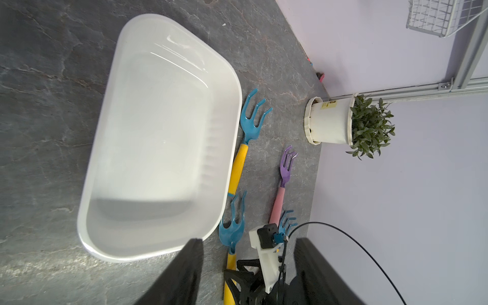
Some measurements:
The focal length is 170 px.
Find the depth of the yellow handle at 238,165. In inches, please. Approximately 13.4 inches.
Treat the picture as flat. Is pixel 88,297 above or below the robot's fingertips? Below.
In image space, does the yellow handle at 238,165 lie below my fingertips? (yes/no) No.
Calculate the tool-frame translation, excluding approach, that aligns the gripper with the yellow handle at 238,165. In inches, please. 0.6 inches to the left and 3.6 inches down.
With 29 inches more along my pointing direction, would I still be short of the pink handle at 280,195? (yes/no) No.
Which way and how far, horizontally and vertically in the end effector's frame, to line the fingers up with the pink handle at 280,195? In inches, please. 3.7 inches to the right and 8.9 inches down.
